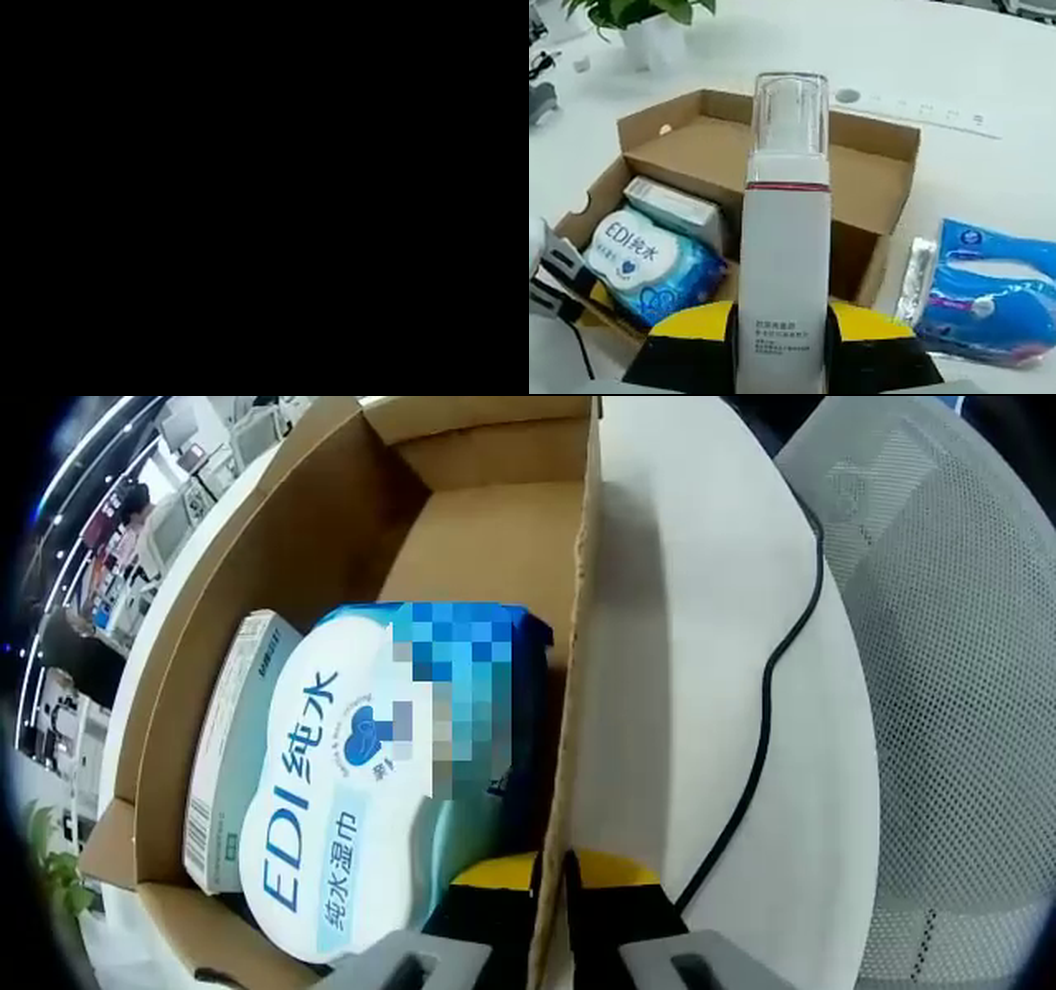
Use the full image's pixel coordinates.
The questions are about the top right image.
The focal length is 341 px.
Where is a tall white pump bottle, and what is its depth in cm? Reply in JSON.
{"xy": [786, 243], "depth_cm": 10.0}
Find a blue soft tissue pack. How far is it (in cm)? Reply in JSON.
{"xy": [987, 291], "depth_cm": 20.2}
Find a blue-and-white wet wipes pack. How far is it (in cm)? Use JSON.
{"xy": [644, 256], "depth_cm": 28.3}
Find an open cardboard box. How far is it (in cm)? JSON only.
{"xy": [850, 182], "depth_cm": 31.0}
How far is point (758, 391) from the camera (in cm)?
8.8
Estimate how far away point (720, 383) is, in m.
0.066
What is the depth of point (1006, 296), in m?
0.193
